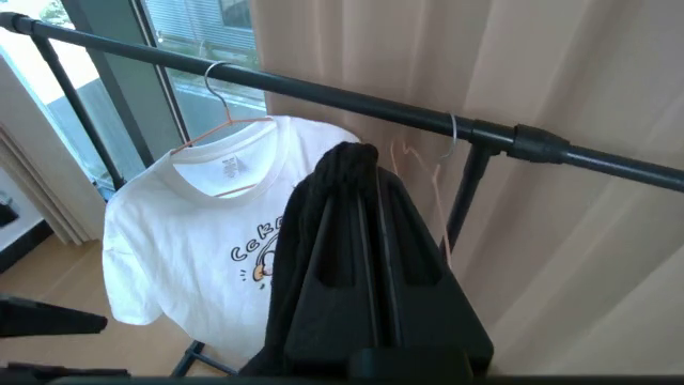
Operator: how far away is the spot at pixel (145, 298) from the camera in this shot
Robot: 63.9 cm
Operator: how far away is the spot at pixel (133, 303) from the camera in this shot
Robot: 63.6 cm
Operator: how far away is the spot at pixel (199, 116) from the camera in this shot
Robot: 120.3 cm
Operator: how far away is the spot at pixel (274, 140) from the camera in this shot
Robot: 55.4 cm
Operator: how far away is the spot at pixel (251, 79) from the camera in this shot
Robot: 43.1 cm
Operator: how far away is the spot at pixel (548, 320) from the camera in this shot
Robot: 83.7 cm
